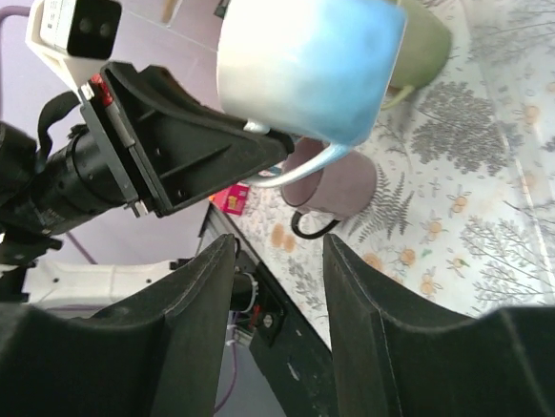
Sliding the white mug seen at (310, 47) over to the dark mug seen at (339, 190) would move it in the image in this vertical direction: down.
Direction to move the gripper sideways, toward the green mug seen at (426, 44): right.
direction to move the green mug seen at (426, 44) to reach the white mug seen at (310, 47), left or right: left
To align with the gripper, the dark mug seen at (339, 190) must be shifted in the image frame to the left.
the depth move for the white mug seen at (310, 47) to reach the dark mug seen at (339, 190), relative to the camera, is farther
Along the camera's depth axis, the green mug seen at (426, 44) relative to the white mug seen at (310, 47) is farther.
